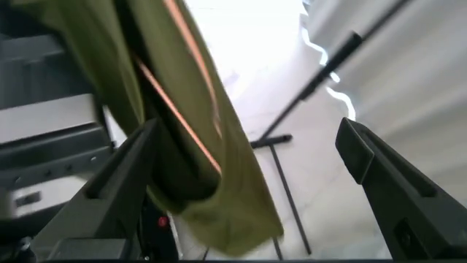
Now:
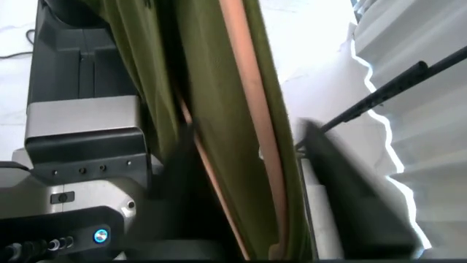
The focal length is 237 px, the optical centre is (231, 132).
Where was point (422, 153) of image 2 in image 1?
[381, 121]
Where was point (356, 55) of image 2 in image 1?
[310, 41]
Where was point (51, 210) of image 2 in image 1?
[18, 212]
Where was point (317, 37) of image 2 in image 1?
[271, 30]
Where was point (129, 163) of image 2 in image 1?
[94, 158]
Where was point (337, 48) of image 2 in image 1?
[291, 38]
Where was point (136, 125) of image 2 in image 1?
[93, 120]
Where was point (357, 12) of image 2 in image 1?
[305, 3]
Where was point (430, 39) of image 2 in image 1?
[368, 18]
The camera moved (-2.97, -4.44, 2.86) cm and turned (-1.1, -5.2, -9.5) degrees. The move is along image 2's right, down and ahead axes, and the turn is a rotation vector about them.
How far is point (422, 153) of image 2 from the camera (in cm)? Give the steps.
Same point in image 1: (381, 121)
Lens distortion: small
Without the rotation = (381, 121) rotated by (1.1, 5.2, 9.5) degrees = (413, 144)
Disparity in x = 413 − 422 = -9 px, too small to triangulate
Depth ≈ 116.8 cm
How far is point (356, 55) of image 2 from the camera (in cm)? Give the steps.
Same point in image 1: (310, 41)
Lens distortion: small
Without the rotation = (310, 41) rotated by (1.1, 5.2, 9.5) degrees = (351, 49)
Disparity in y = 49 − 55 = -6 px, too small to triangulate
Depth ≈ 152.5 cm
